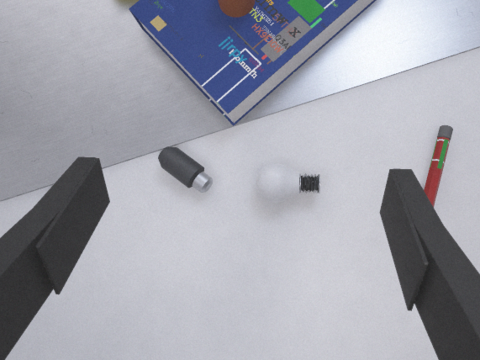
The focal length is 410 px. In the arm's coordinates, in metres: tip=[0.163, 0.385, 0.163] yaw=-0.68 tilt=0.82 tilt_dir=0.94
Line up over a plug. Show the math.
Plug: pixel (184, 169)
Spot straight below the gripper: (274, 229)
Offset right in the image ≈ -0.076 m
Offset up in the image ≈ 0.045 m
Image right, in the arm's axes = (cos(yaw), sin(yaw)) = (cos(-0.68), sin(-0.68)) = (0.778, -0.629)
Image up, in the arm's axes = (-sin(yaw), cos(yaw)) = (0.629, 0.778)
Move = offset right * image right + offset up * image up = -0.076 * (0.778, -0.629) + 0.045 * (0.629, 0.778) = (-0.031, 0.083) m
Goal = tip + move = (0.163, 0.385) + (-0.031, 0.083) = (0.132, 0.468) m
Distance to move = sqrt((-0.031)^2 + 0.083^2) = 0.089 m
Lined up before the move (within 0.02 m)? 0.089 >= 0.02, so no
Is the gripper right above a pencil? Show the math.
Pencil: pixel (438, 162)
Spot straight below the gripper: (274, 229)
Offset right in the image ≈ 0.135 m
Offset up in the image ≈ 0.059 m
Image right, in the arm's axes = (cos(yaw), sin(yaw)) = (cos(-0.68), sin(-0.68)) = (0.778, -0.629)
Image up, in the arm's axes = (-sin(yaw), cos(yaw)) = (0.629, 0.778)
Move = offset right * image right + offset up * image up = 0.135 * (0.778, -0.629) + 0.059 * (0.629, 0.778) = (0.142, -0.039) m
Goal = tip + move = (0.163, 0.385) + (0.142, -0.039) = (0.305, 0.346) m
Distance to move = sqrt(0.142^2 + (-0.039)^2) = 0.147 m
Lined up (within 0.02 m)? 0.147 >= 0.02, so no
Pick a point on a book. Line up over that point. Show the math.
Book: pixel (261, 35)
Spot straight below the gripper: (274, 229)
Offset right in the image ≈ -0.016 m
Offset up in the image ≈ 0.161 m
Image right, in the arm's axes = (cos(yaw), sin(yaw)) = (cos(-0.68), sin(-0.68)) = (0.778, -0.629)
Image up, in the arm's axes = (-sin(yaw), cos(yaw)) = (0.629, 0.778)
Move = offset right * image right + offset up * image up = -0.016 * (0.778, -0.629) + 0.161 * (0.629, 0.778) = (0.089, 0.135) m
Goal = tip + move = (0.163, 0.385) + (0.089, 0.135) = (0.252, 0.520) m
Distance to move = sqrt(0.089^2 + 0.135^2) = 0.162 m
Lined up before the move (within 0.02 m)? 0.162 >= 0.02, so no
